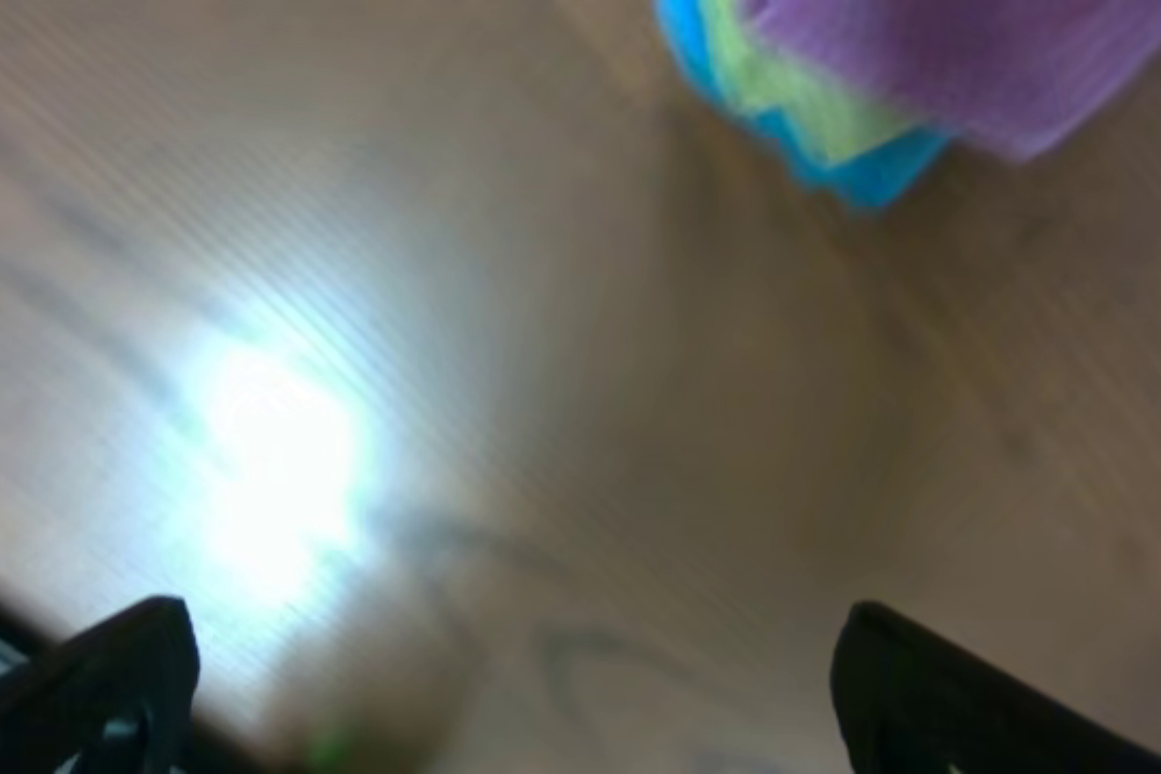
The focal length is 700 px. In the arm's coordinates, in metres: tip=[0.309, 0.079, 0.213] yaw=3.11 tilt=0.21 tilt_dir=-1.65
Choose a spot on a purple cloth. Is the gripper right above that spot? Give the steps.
Purple cloth: at (1002, 67)
Where the gripper would land: (500, 343)
Gap right in the picture ≈ 0.158 m
Gap up in the picture ≈ 0.104 m
Picture right, in the arm's axes = (cos(yaw), sin(yaw)) = (cos(3.11), sin(3.11)) = (-1.000, 0.032)
Picture up, in the arm's axes = (-sin(yaw), cos(yaw)) = (-0.032, -1.000)
Move = gap right * picture right + gap up * picture up = 0.158 * (-1.000, 0.032) + 0.104 * (-0.032, -1.000) = (-0.161, -0.099) m
Goal = tip + move = (0.309, 0.079) + (-0.161, -0.099) = (0.148, -0.020) m
Distance to move = sqrt((-0.161)^2 + (-0.099)^2) = 0.189 m
Lined up (within 0.02 m)? 0.189 >= 0.02, so no
